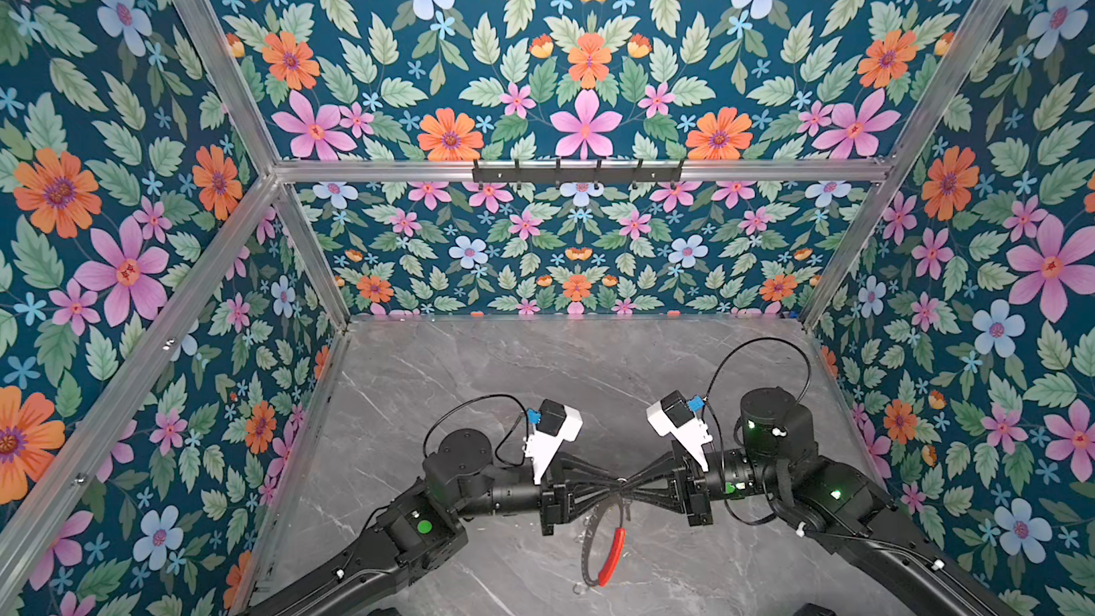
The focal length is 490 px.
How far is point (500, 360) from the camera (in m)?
1.147
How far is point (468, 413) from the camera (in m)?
1.060
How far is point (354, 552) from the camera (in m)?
0.500
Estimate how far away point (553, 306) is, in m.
1.247
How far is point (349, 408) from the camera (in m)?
1.074
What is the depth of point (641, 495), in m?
0.607
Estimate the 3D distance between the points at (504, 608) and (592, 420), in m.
0.402
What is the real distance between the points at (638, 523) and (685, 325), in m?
0.534
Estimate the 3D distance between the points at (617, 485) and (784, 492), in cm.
18.4
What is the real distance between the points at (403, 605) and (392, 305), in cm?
71.0
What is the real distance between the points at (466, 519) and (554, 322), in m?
0.690
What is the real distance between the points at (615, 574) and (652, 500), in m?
0.099
